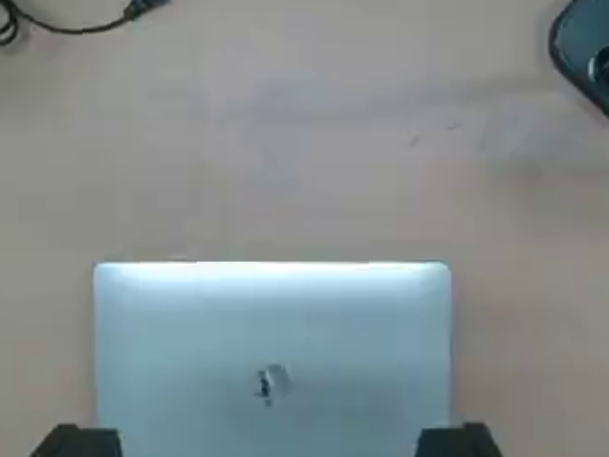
**How far away does the point at <185, 275> sit from the point where this was shot?**
593 mm

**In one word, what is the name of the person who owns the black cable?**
Unknown

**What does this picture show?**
It shows a closed silver laptop on a plain light-coloured surface, with a black cable in the top left corner, part of a dark object in the top right, and two dark gripper tips at the bottom edge.

**From where this photo was taken, how far away is the point at <156, 43>?**
585 mm

**What's the distance between the closed silver laptop at <273, 377> and the point at <122, 235>?**
178 mm

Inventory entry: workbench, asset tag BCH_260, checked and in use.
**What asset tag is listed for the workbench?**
The tag is BCH_260.

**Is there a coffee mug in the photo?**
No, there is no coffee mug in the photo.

